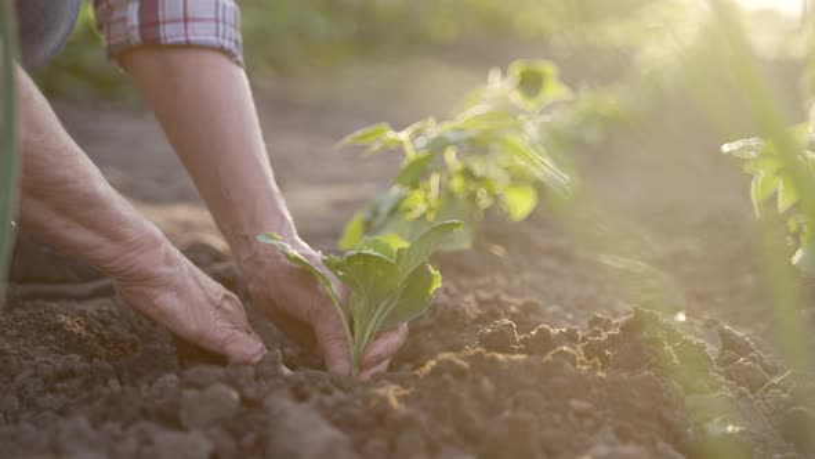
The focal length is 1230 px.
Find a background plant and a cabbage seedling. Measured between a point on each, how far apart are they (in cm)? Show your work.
Background plant: pixel (484, 155), depth ≈ 152.3 cm
Cabbage seedling: pixel (379, 281), depth ≈ 97.0 cm
Offset in the image plane ≈ 17.7 cm
Depth offset = 152.3 − 97.0 = 55.3 cm
Distance = √(offset in the image plane² + depth offset²) = √(17.7² + 55.3²) = 58.1 cm
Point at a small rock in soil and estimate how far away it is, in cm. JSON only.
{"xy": [207, 405], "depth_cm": 82.9}
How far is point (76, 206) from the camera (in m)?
0.906
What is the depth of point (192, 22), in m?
1.073
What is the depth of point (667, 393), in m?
0.898
